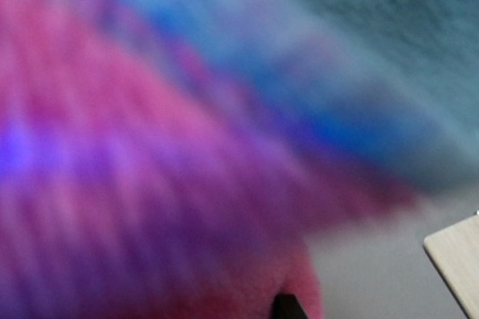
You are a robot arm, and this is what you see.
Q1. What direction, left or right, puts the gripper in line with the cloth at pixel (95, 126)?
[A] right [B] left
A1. B

